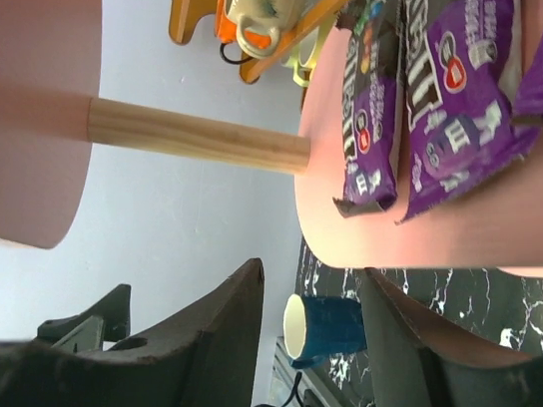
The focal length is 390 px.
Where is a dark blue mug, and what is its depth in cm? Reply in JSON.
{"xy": [322, 326], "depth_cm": 48.8}
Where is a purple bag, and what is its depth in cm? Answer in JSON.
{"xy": [462, 19], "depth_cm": 12.6}
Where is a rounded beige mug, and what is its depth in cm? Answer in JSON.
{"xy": [263, 7], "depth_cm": 44.7}
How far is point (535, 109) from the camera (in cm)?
10.1
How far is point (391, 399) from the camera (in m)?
0.096
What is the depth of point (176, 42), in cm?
68.6
